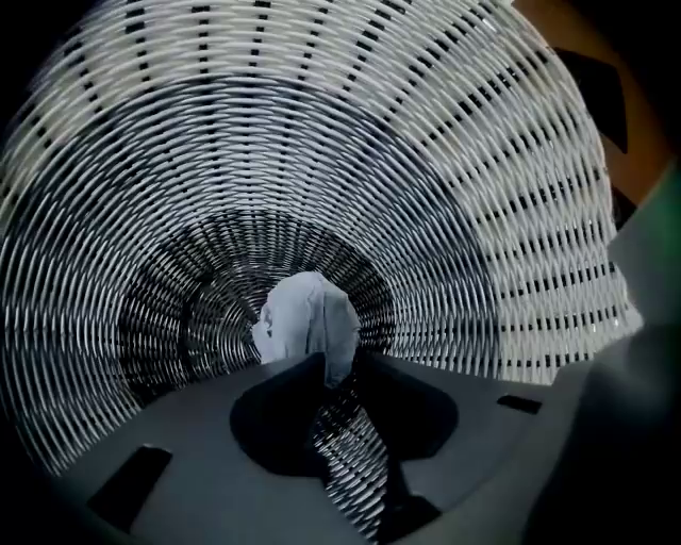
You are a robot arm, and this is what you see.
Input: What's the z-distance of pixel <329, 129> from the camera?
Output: The depth is 11 cm.
